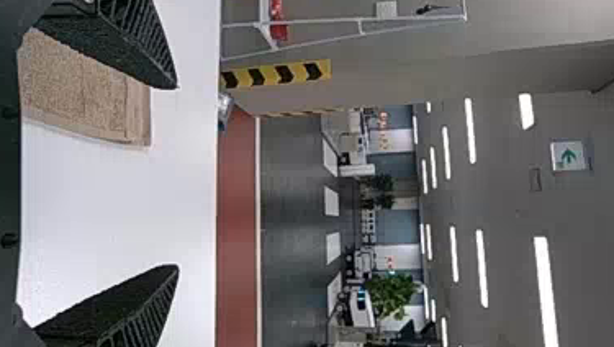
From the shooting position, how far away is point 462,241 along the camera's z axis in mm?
7413

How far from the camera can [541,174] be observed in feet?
11.657

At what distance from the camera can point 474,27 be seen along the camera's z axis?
2.041m

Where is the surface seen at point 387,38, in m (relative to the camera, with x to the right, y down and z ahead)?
(0.488, -0.822, 2.146)

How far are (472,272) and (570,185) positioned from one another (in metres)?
4.190

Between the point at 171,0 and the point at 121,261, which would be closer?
the point at 121,261

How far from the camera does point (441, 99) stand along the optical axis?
2.741 metres

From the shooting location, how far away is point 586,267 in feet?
9.186

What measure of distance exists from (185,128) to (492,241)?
5774mm

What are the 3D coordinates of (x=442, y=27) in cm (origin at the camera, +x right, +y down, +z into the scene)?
(81.2, -87.6, 209.4)

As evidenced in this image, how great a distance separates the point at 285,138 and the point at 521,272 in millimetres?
3291

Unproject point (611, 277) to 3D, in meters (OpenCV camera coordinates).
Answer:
(2.214, 0.757, 2.490)

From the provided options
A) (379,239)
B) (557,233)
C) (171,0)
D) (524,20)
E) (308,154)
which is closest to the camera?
(171,0)

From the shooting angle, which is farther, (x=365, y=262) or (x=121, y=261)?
(x=365, y=262)

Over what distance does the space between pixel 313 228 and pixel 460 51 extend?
3.985 metres

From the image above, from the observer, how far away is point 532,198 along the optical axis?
376.7cm

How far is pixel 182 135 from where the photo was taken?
0.520 meters

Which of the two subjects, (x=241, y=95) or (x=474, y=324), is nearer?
(x=241, y=95)

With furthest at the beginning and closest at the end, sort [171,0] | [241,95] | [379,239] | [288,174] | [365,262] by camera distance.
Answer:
[379,239]
[365,262]
[288,174]
[241,95]
[171,0]

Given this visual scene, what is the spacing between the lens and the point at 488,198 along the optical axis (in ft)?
17.815

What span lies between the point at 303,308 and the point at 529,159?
128.97 inches

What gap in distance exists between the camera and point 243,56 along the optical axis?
2.304 meters

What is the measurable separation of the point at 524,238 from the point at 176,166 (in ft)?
14.955
